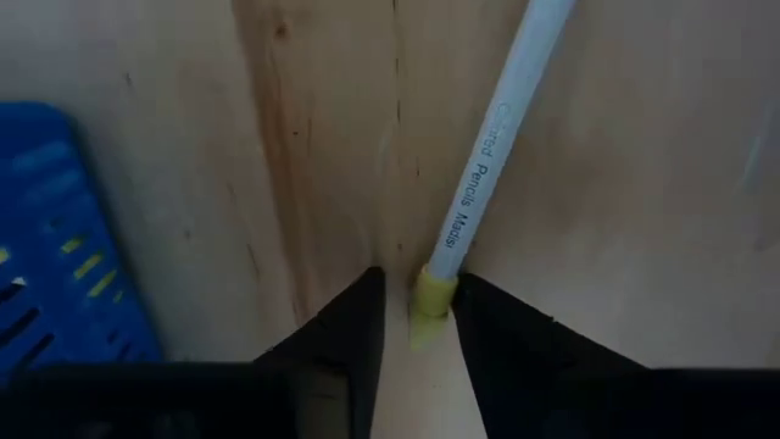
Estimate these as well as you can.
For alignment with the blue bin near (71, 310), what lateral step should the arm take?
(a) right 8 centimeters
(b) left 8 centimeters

(b) left 8 centimeters

